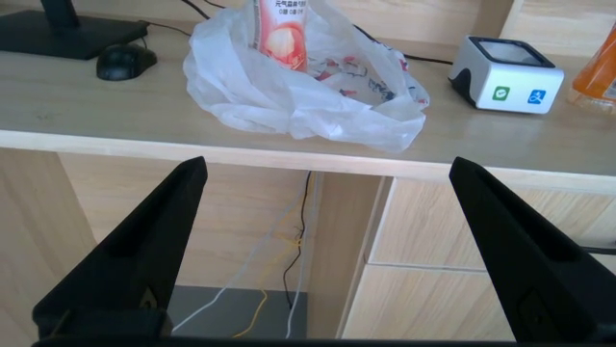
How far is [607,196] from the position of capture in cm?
31.3

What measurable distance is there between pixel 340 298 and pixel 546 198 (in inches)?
11.91

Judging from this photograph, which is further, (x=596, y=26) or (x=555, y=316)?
(x=596, y=26)

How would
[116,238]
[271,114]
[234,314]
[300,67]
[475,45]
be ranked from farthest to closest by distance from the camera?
[234,314] > [475,45] > [300,67] > [271,114] > [116,238]

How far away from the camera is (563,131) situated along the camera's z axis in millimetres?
366

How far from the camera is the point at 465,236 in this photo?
348 mm

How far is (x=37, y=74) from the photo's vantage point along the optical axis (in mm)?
379

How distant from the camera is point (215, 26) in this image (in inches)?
12.85

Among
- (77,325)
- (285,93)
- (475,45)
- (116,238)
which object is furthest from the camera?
(475,45)

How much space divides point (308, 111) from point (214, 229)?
0.84 metres

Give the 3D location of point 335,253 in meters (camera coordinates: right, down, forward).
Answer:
(0.053, 0.130, 0.557)

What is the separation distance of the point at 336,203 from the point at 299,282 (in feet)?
2.10

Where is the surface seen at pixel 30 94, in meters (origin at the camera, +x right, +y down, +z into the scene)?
(-0.291, -0.090, 0.334)

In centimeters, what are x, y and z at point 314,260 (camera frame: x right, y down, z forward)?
(2.6, 23.3, 91.6)

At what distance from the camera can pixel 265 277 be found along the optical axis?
110.7cm

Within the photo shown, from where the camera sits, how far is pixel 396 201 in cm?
31.5

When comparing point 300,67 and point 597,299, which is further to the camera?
point 300,67

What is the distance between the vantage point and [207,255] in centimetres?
107.3

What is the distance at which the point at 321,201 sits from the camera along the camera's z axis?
2.628 ft

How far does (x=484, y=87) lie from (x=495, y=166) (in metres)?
0.14

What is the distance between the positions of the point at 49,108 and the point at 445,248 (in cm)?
44.2

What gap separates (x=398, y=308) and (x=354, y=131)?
11.54 inches

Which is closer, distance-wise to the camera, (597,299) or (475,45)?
(597,299)
